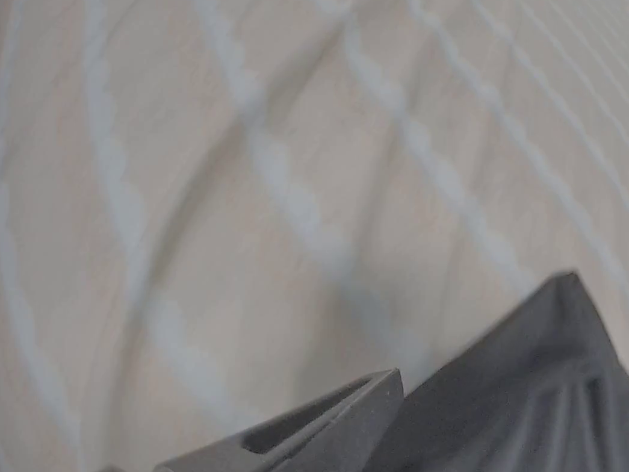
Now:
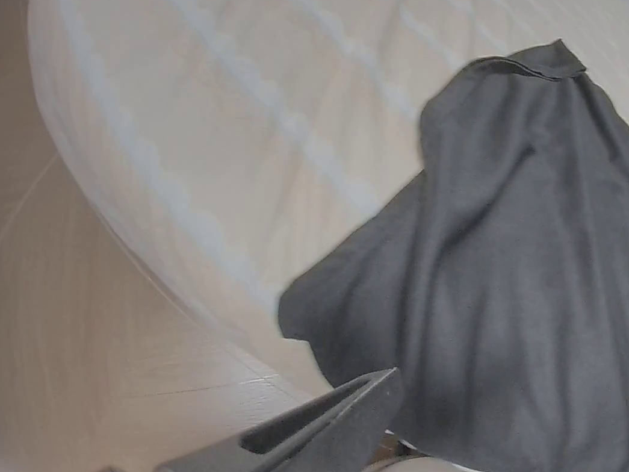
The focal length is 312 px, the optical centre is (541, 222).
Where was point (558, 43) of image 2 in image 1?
[563, 288]
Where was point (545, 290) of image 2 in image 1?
out of view
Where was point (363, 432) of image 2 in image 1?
on the gripper
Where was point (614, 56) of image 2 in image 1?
out of view
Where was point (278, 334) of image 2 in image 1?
out of view
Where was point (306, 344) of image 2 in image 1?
out of view
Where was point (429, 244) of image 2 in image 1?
out of view
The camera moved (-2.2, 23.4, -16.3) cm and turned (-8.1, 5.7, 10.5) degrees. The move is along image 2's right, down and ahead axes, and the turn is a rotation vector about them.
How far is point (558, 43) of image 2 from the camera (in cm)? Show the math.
In image 1: (563, 288)
Lens distortion: too large to triangulate
Depth ~ 35.4 cm
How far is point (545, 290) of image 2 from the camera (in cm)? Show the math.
In image 1: out of view, so can't triangulate
Depth ~ 20.9 cm
